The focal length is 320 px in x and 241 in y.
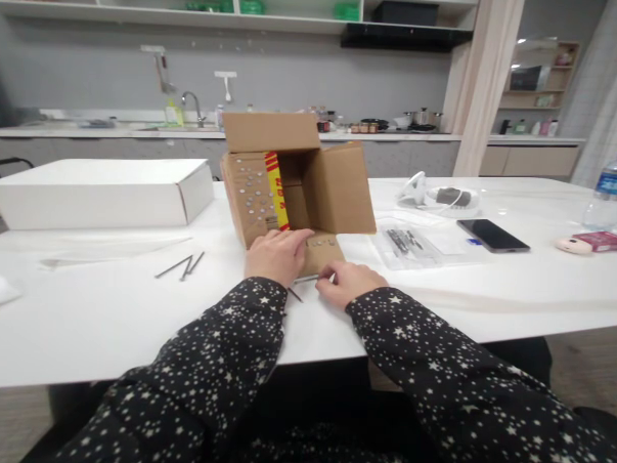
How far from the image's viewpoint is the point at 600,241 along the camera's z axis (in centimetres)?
58.0

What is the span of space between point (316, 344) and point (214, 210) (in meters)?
0.577

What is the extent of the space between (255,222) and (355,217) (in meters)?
0.159

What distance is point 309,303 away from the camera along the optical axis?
17.90 inches

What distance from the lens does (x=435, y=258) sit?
1.815 feet

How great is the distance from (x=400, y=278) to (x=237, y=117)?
1.344 ft

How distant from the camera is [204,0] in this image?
1999 mm

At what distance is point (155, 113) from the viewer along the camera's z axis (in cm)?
268.4

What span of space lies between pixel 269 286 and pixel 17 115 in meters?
3.397

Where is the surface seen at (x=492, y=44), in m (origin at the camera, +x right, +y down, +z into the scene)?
(1.197, -1.613, 1.789)

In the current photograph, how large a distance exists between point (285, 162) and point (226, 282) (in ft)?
1.115

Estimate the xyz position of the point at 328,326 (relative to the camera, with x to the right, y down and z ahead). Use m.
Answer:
(0.027, 0.151, 0.411)

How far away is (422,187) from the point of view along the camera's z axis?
81.1 centimetres

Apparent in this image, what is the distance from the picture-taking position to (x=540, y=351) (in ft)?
1.985

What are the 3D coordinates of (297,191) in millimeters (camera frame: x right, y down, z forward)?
(-23, -116, 689)

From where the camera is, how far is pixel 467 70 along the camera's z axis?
2102 mm

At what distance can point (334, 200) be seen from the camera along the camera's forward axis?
540mm

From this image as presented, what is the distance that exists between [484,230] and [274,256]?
1.603 feet
